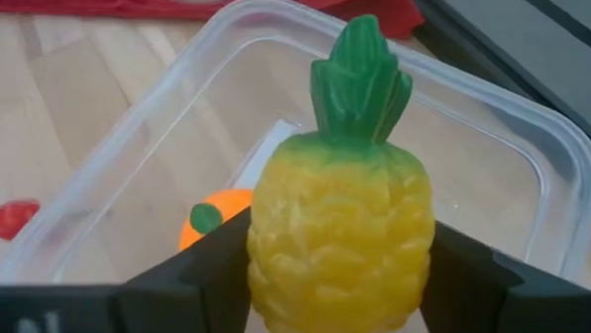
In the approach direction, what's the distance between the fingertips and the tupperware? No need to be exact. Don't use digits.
Thirty millimetres.
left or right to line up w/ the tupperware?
Right.
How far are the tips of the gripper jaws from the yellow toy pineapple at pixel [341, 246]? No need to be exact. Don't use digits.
Forty-one millimetres.
